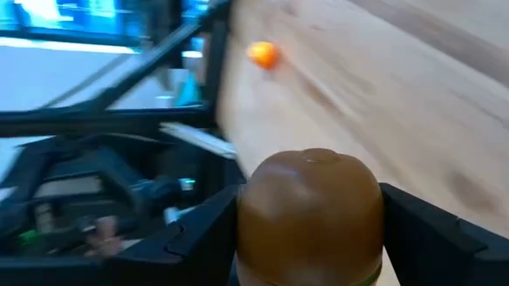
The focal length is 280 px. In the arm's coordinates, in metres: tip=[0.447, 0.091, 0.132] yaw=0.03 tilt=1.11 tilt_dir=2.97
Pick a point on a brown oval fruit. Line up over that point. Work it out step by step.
Brown oval fruit: at (311, 228)
Going straight down, the gripper lands at: (498, 159)
Gap right in the image ≈ 0.026 m, ignoring height (the point only appears left of the landing spot because of the viewpoint)
Gap up in the image ≈ 0.001 m
Image right, in the arm's axes = (cos(yaw), sin(yaw)) = (cos(0.03), sin(0.03)) = (1.000, 0.030)
Image up, in the arm's axes = (-sin(yaw), cos(yaw)) = (-0.030, 1.000)
Move = gap right * image right + gap up * image up = 0.026 * (1.000, 0.030) + 0.001 * (-0.030, 1.000) = (0.026, 0.002) m
New position = tip + move = (0.447, 0.091) + (0.026, 0.002) = (0.473, 0.093) m
Length of the move = sqrt(0.026^2 + 0.002^2) = 0.026 m
Lined up before the move (within 0.02 m)? 0.026 >= 0.02, so no
